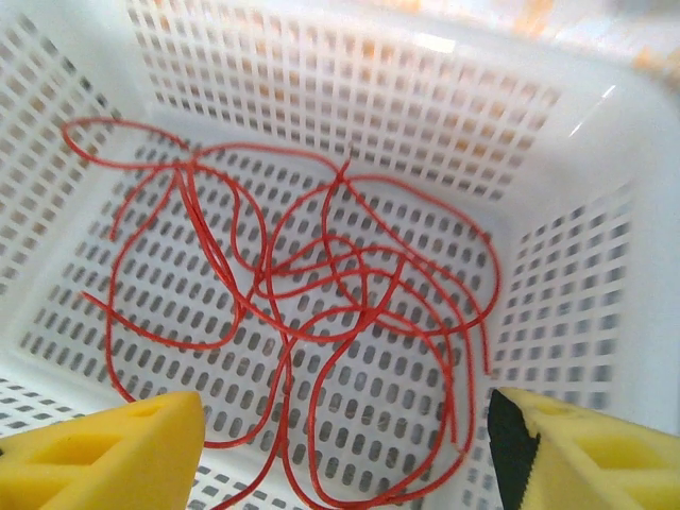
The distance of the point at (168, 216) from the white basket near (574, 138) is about 24.2 cm.
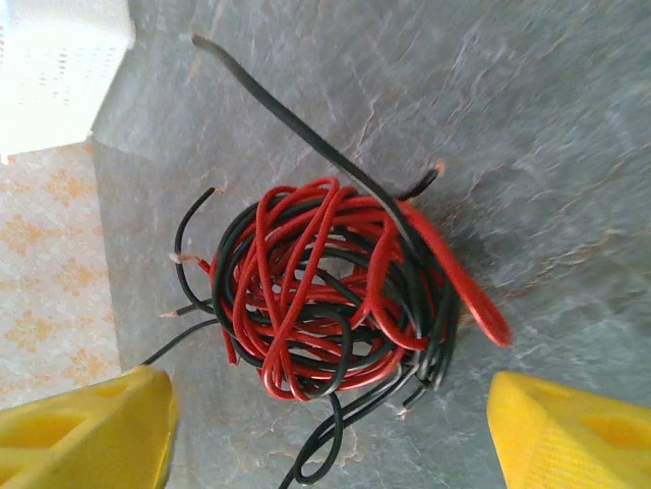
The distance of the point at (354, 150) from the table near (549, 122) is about 8.4 cm.
